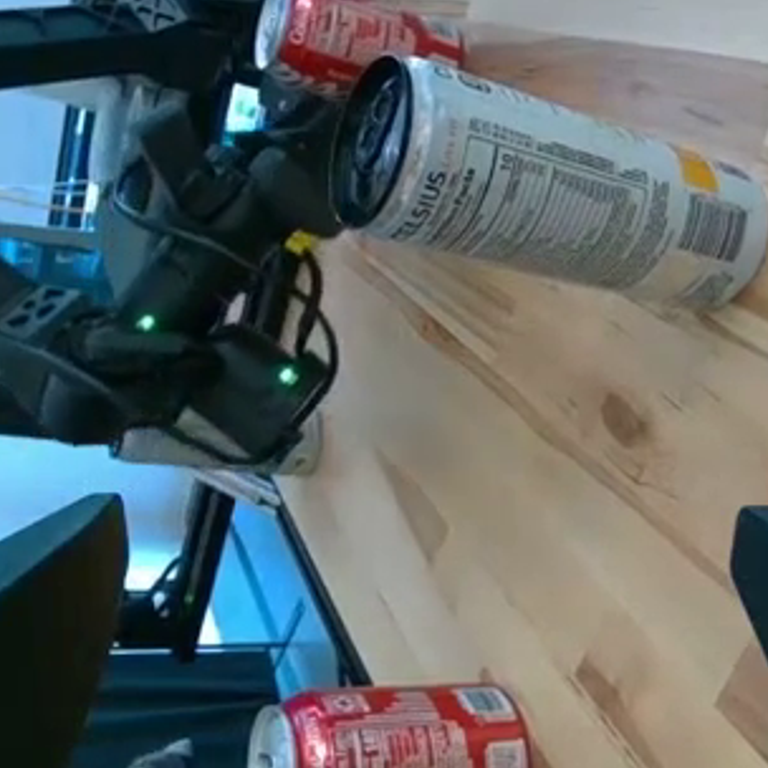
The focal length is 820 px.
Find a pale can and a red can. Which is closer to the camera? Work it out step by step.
Pale can: at (483, 175), depth ~ 24.9 cm
Red can: at (387, 764), depth ~ 34.8 cm
Comparison: 24.9 < 34.8
Closer to the camera: pale can
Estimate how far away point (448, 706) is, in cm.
38.1
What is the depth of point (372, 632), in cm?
54.9
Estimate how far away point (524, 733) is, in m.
0.39
